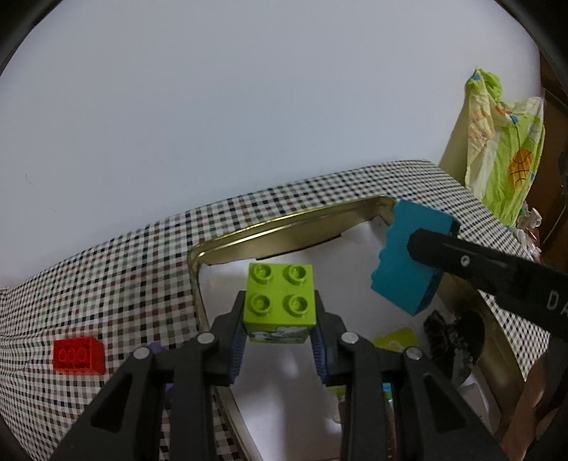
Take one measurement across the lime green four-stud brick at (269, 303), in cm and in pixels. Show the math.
Actual size ≈ 3.4 cm
Opposite edges: (244, 303), (315, 303)
Size in the image = 315 - 244 = 71 px
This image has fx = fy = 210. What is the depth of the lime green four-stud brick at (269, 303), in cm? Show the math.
Distance = focal length × actual size / size in the image = 210 × 3.4 / 71 = 10.1 cm
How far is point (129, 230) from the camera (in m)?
0.347
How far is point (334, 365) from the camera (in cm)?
6.8
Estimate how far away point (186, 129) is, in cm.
27.0
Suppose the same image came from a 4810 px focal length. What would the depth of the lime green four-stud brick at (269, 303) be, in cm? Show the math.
Distance = focal length × actual size / size in the image = 4810 × 3.4 / 71 = 230.3 cm
